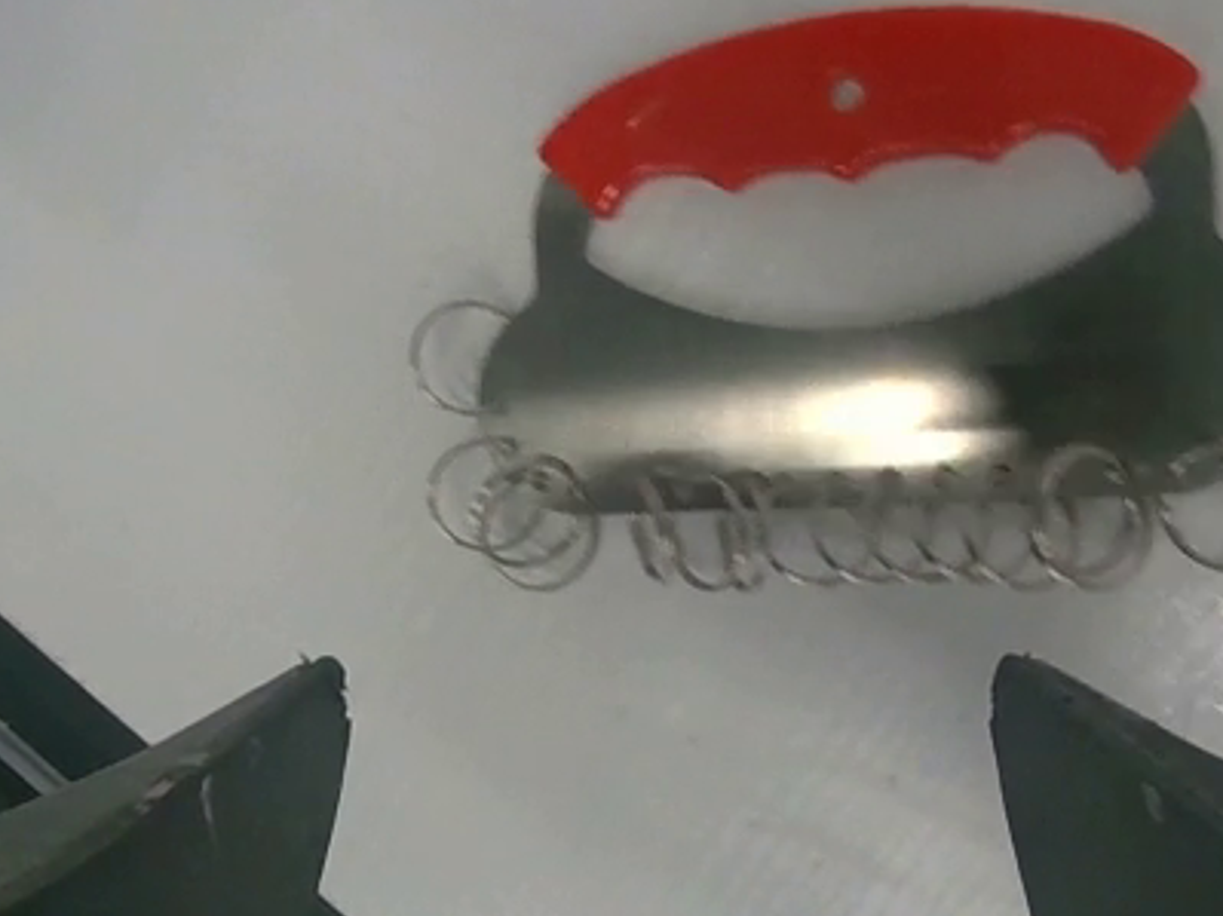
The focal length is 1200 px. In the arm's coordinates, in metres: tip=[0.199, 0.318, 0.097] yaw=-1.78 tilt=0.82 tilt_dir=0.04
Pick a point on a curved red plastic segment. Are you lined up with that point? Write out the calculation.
Curved red plastic segment: at (841, 96)
Where the gripper would land if lowered straight down: (785, 600)
Error right in the image: about 0.011 m
Error up in the image: about 0.093 m
Image right, in the arm's axes = (cos(yaw), sin(yaw)) = (cos(-1.78), sin(-1.78)) = (-0.208, -0.978)
Image up, in the arm's axes = (-sin(yaw), cos(yaw)) = (0.978, -0.208)
Move = error right * image right + error up * image up = 0.011 * (-0.208, -0.978) + 0.093 * (0.978, -0.208) = (0.089, -0.030) m
New position = tip + move = (0.199, 0.318) + (0.089, -0.030) = (0.288, 0.288) m
Length of the move = sqrt(0.089^2 + (-0.030)^2) = 0.094 m
Lined up (within 0.02 m)? 0.094 >= 0.02, so no
